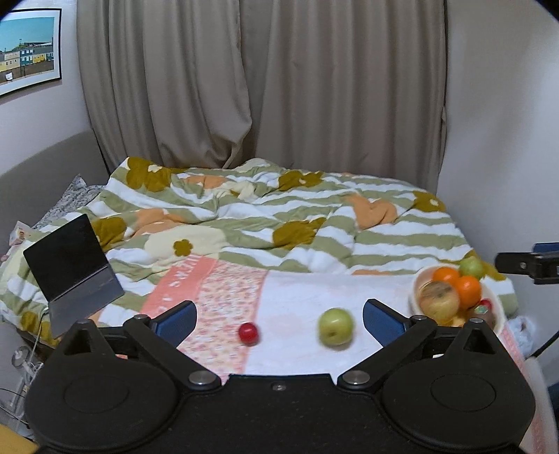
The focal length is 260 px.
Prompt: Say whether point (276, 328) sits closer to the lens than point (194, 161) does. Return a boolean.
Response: true

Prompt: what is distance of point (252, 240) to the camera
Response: around 0.870 meters

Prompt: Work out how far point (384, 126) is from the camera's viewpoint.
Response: around 1.302 meters

